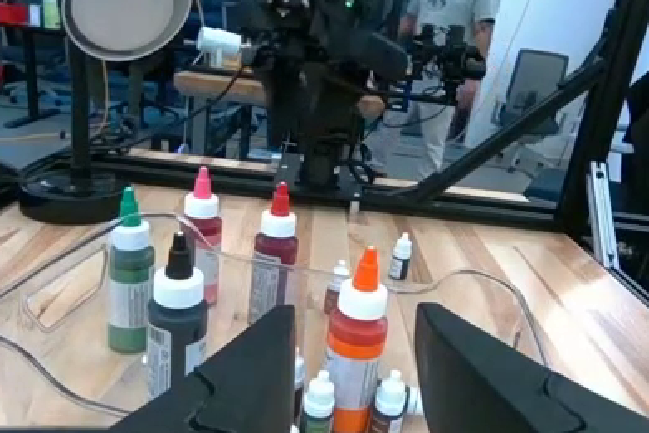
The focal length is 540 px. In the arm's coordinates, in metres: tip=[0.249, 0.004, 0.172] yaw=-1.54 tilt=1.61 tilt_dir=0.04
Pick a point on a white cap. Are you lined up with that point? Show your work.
White cap: at (319, 400)
Spot straight below the gripper: below the image
Error right in the image ~ 0.008 m
Error up in the image ~ 0.174 m
Image right, in the arm's axes = (cos(yaw), sin(yaw)) = (cos(-1.54), sin(-1.54)) = (0.031, -1.000)
Image up, in the arm's axes = (-sin(yaw), cos(yaw)) = (1.000, 0.031)
Move = error right * image right + error up * image up = 0.008 * (0.031, -1.000) + 0.174 * (1.000, 0.031) = (0.174, -0.003) m
New position = tip + move = (0.249, 0.004) + (0.174, -0.003) = (0.423, 0.001) m
Distance to move = sqrt(0.174**2 + (-0.003)**2) = 0.174 m
Lined up (within 0.02 m)? 0.174 >= 0.02, so no
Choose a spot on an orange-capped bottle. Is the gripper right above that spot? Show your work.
Orange-capped bottle: at (357, 334)
Spot straight below the gripper: below the image
Error right in the image ~ 0.026 m
Error up in the image ~ 0.181 m
Image right, in the arm's axes = (cos(yaw), sin(yaw)) = (cos(-1.54), sin(-1.54)) = (0.031, -1.000)
Image up, in the arm's axes = (-sin(yaw), cos(yaw)) = (1.000, 0.031)
Move = error right * image right + error up * image up = 0.026 * (0.031, -1.000) + 0.181 * (1.000, 0.031) = (0.182, -0.020) m
New position = tip + move = (0.249, 0.004) + (0.182, -0.020) = (0.431, -0.016) m
Distance to move = sqrt(0.182**2 + (-0.020)**2) = 0.183 m
Lined up (within 0.02 m)? 0.183 >= 0.02, so no
